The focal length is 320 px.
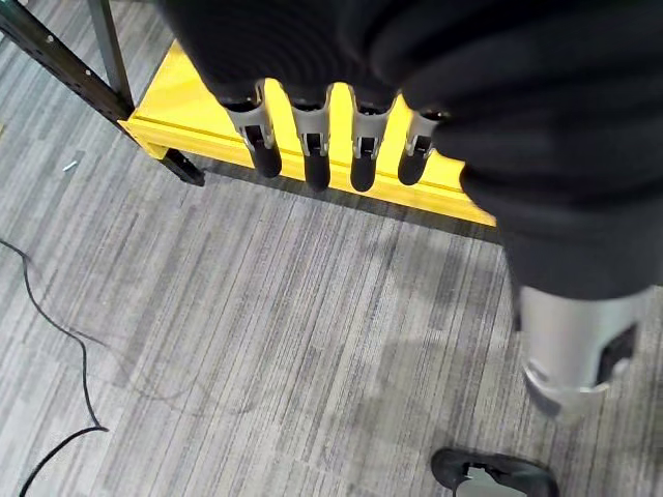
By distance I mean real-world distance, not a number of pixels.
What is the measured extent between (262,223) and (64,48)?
384 mm

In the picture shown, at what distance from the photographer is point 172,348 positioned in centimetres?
65.4

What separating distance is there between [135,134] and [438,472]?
0.762 metres

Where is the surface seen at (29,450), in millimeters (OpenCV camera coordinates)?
(-626, 370, 649)

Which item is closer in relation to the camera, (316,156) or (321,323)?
(316,156)

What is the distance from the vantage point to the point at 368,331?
602 millimetres

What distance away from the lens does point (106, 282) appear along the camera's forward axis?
709mm

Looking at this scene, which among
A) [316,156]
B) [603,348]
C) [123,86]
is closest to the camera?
[603,348]

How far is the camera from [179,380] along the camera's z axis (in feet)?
2.087

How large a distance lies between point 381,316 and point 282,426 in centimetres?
26.8

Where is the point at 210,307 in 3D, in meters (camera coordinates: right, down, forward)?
(-0.262, 0.080, 0.663)

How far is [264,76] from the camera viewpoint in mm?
79

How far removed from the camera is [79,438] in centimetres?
63.8

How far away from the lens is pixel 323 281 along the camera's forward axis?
0.637 metres

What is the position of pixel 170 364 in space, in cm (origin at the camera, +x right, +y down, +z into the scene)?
(-33.4, 19.2, 64.6)

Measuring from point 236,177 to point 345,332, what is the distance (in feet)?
1.374

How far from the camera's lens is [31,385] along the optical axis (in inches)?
26.75

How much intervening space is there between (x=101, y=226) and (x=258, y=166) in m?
0.776

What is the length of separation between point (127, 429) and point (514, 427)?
69.9cm

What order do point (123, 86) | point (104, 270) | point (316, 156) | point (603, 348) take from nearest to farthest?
point (603, 348)
point (316, 156)
point (123, 86)
point (104, 270)

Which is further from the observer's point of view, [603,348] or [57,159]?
[57,159]

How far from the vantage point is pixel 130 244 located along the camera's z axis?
2.368 feet

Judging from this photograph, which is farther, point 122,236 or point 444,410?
point 122,236
